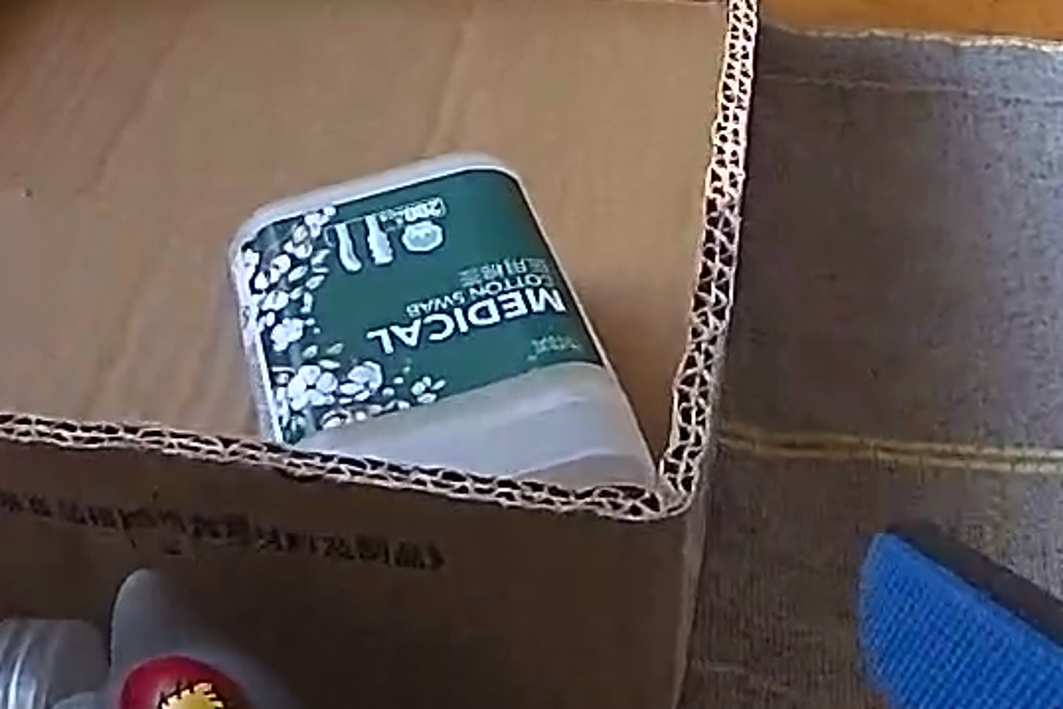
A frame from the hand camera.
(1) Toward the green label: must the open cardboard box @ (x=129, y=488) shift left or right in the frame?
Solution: right
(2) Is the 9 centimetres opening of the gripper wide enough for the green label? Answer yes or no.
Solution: yes
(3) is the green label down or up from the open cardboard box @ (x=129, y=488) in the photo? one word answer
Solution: up
